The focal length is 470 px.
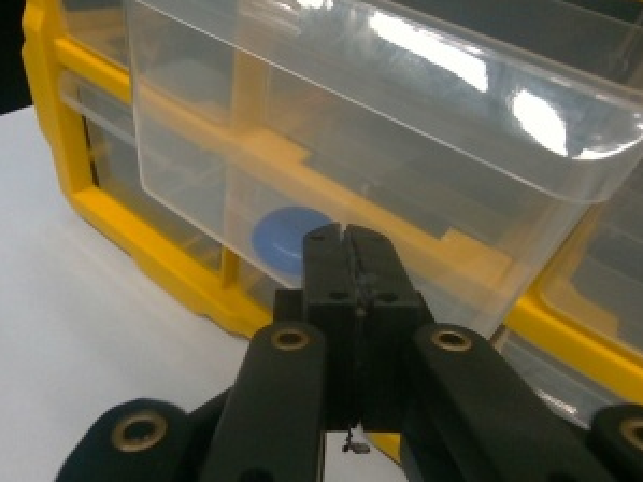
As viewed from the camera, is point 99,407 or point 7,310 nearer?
point 99,407

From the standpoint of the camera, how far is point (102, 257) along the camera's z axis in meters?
0.28

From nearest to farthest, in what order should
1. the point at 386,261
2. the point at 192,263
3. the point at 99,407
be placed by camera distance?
the point at 386,261
the point at 99,407
the point at 192,263

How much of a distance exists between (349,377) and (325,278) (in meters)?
0.02

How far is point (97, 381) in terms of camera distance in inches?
8.90

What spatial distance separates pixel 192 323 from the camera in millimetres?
261

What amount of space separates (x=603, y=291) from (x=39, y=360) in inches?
9.64

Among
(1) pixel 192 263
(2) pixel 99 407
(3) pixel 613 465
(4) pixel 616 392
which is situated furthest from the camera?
(1) pixel 192 263

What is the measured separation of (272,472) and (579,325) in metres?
0.13

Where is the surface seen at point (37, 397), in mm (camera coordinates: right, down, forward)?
(-136, 74, 214)

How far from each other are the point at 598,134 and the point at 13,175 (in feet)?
1.19

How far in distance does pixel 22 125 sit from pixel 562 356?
40.8 cm

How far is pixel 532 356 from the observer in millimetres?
154

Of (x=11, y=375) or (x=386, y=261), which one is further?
(x=11, y=375)

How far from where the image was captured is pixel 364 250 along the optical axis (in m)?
0.11

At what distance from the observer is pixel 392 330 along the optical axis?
0.269ft

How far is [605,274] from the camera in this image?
0.13 metres

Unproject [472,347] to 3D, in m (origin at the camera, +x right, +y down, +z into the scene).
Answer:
(0.023, 0.017, 0.074)

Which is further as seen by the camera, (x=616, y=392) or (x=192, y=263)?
(x=192, y=263)

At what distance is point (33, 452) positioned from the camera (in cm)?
19.7

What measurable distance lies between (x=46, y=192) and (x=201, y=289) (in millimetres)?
156

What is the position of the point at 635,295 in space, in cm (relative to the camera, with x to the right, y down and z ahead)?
(8.6, 1.5, 13.2)

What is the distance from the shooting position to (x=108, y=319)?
0.25 m
